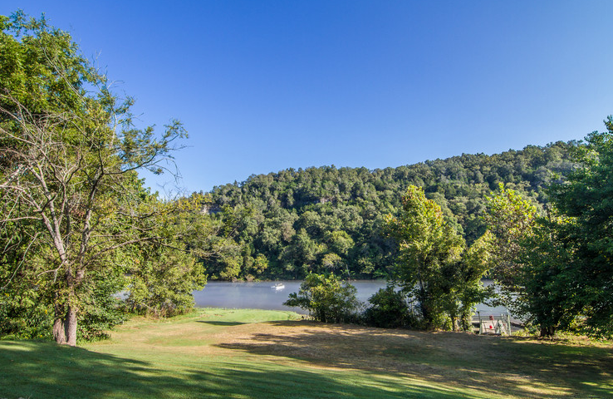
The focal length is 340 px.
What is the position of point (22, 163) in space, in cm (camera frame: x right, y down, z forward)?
(-815, -103, 990)

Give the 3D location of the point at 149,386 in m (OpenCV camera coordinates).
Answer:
(-2.69, 3.21, 5.86)

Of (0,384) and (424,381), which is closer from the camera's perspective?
(0,384)

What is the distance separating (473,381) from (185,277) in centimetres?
2469

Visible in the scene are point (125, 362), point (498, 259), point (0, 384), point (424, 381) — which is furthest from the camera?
point (498, 259)

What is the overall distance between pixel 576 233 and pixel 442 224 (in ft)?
31.1

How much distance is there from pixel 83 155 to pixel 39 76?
635 centimetres

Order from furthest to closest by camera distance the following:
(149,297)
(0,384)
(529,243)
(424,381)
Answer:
(149,297) → (529,243) → (424,381) → (0,384)

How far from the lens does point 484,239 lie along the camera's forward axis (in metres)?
20.5

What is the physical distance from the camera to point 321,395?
6.63 m

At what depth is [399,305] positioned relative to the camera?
20861 mm

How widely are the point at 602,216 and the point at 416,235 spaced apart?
9975 mm

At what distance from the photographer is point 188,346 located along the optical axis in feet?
50.0

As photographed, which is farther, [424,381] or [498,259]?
[498,259]

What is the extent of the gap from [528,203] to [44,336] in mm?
24550

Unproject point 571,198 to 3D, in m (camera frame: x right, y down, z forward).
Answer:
(9.82, -0.04, 12.66)

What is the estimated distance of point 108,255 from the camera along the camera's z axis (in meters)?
12.3

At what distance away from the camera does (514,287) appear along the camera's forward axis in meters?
17.9

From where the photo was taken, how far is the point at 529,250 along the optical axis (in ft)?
48.2

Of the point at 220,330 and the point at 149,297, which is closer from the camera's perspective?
the point at 220,330

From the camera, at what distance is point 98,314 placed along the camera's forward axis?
51.4 feet

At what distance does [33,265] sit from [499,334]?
80.0ft

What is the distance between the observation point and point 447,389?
8.94m
